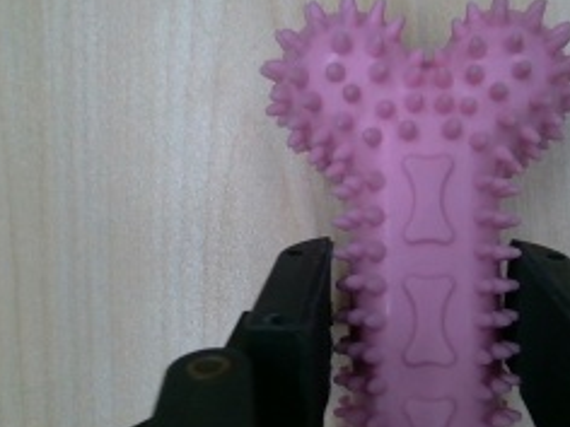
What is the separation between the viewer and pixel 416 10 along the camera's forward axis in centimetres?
11.9

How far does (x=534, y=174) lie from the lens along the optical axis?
0.11 meters

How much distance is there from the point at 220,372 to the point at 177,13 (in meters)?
0.09

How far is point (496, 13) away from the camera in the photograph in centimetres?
7.4

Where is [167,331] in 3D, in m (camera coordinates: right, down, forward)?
(-0.026, 0.027, 0.123)

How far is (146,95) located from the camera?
0.13m

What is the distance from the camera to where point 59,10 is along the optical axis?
0.439 ft

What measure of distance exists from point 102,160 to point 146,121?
0.044 feet

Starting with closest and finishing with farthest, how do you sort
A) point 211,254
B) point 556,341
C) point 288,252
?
point 556,341 → point 288,252 → point 211,254

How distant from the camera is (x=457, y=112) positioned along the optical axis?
0.247 feet

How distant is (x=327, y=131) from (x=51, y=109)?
3.14 inches

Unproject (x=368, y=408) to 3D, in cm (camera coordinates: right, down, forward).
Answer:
(1.2, 2.9, 7.6)

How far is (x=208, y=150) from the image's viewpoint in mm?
125

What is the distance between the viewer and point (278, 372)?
69mm

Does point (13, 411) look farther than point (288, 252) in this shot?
Yes

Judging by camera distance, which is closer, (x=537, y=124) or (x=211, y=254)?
(x=537, y=124)

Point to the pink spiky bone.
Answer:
(423, 230)

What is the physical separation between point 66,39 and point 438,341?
0.11 meters
